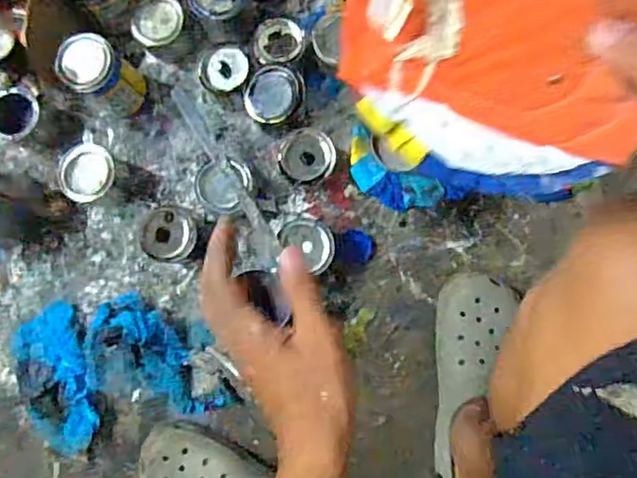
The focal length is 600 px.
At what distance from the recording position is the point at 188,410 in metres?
0.80

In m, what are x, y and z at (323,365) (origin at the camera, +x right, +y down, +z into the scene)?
(0.003, 0.081, 0.403)

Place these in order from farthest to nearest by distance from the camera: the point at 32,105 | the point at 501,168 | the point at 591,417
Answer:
the point at 32,105 > the point at 591,417 > the point at 501,168

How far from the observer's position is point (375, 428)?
795 mm

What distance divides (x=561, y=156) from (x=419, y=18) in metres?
0.11

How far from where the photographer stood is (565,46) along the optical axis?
29.7cm

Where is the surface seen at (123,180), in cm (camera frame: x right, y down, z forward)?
(-26.9, -8.3, 81.9)

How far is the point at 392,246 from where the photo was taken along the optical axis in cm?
81.4

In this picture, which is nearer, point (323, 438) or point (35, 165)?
point (323, 438)

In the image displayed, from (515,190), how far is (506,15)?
0.316 feet

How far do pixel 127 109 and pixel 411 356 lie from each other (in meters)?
0.51

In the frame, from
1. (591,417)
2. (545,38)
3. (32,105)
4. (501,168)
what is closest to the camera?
(545,38)

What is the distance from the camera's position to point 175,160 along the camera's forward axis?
819mm

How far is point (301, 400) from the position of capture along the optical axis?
402mm

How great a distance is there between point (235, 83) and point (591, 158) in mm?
541

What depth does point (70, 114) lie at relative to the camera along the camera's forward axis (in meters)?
0.83

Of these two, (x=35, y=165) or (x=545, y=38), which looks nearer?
(x=545, y=38)

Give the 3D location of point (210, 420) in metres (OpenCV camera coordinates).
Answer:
(-0.142, 0.235, 0.808)

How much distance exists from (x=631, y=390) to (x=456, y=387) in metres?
0.39

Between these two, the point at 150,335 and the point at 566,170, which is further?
the point at 150,335

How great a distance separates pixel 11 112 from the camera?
0.77 meters

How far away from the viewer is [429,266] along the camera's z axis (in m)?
0.81

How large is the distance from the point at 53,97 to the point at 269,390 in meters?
0.60
